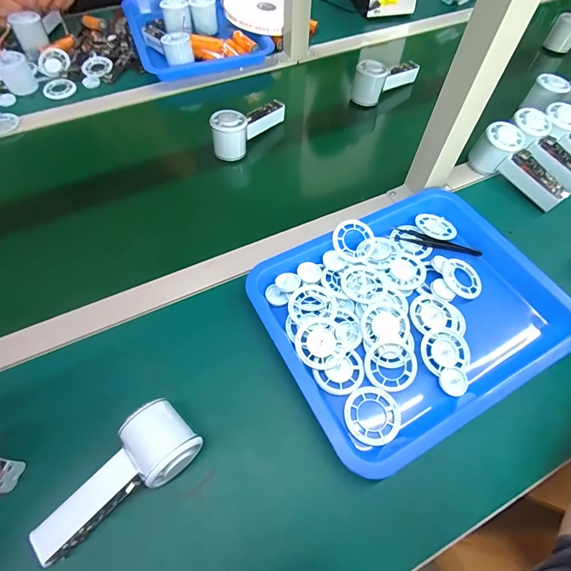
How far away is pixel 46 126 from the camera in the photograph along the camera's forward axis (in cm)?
64.4

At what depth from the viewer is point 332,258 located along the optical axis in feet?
1.49

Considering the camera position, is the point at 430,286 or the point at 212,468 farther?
the point at 430,286

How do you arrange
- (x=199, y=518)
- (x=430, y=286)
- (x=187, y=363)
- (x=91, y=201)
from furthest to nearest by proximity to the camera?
1. (x=91, y=201)
2. (x=430, y=286)
3. (x=187, y=363)
4. (x=199, y=518)

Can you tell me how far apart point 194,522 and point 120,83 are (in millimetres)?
757

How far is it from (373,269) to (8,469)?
1.429ft

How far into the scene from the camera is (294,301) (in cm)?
42.5

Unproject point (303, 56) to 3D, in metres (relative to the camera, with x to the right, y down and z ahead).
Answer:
(0.039, -0.484, 0.742)

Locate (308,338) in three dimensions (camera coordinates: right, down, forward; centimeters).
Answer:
(2.6, 6.1, 39.9)

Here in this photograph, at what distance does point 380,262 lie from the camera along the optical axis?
0.46 meters

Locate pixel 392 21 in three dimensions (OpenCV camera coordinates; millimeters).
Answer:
(255, -630, 837)

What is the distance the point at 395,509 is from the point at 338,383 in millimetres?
125

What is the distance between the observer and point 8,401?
0.38 metres

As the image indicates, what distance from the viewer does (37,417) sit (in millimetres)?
375

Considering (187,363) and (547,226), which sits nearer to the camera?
(187,363)

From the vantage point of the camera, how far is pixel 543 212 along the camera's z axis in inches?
20.68

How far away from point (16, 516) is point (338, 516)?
0.31 m

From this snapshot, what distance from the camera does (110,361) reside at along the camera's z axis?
0.40m

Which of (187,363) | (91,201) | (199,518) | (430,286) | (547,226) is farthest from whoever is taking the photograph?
(91,201)

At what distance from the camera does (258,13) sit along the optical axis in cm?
75.6

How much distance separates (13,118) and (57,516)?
652 millimetres

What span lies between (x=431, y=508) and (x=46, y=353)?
17.50 inches
